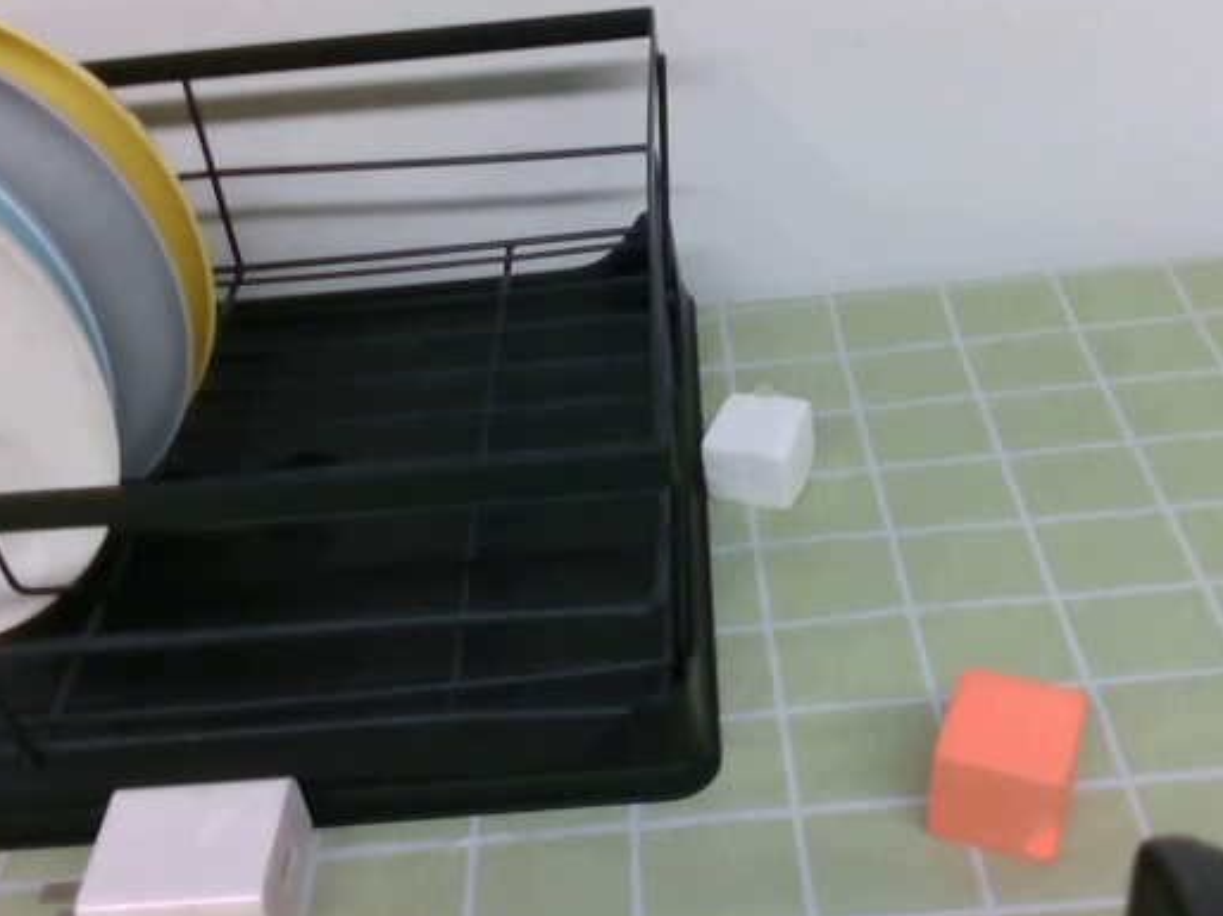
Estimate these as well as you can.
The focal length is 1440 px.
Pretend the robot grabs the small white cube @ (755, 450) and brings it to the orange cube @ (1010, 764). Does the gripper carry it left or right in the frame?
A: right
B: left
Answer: A: right
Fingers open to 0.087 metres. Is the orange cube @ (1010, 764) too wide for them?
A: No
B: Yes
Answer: A: No
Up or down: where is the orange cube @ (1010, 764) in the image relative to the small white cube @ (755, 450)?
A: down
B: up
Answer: A: down
